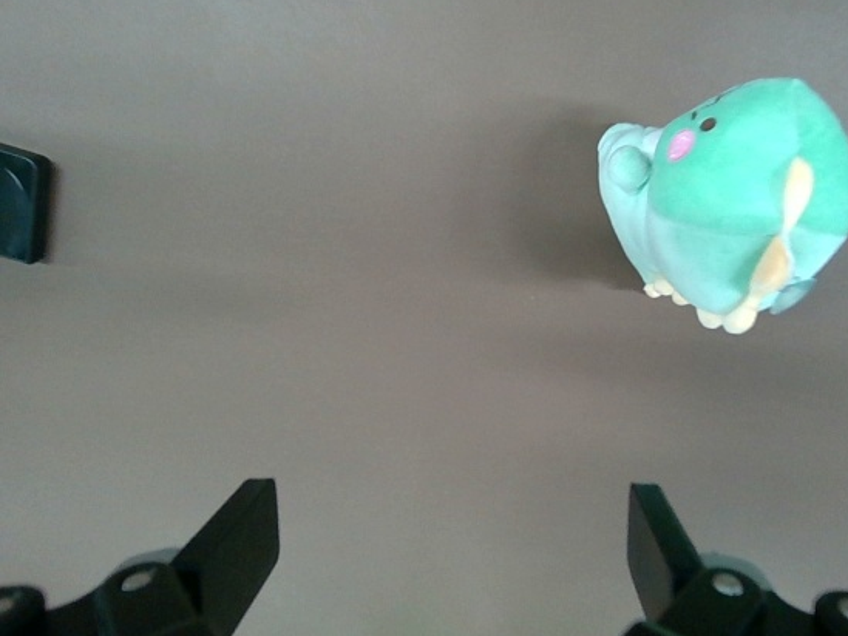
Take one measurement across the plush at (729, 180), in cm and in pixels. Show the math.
True size ~ 11.3 cm
Edge pixels: (705, 103), (770, 312)
Size in pixels = sqrt((770 - 705)**2 + (312 - 103)**2) = 219 px
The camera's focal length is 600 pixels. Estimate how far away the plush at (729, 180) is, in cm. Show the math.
Distance from the camera = focal length * true size / size in pixels = 600 * 11.3 / 219 = 31.0 cm
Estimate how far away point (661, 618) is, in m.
0.096
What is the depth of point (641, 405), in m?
0.511
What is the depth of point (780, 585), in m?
0.561
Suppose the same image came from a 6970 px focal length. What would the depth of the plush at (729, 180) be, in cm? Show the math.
Distance from the camera = focal length * true size / size in pixels = 6970 * 11.3 / 219 = 359.6 cm
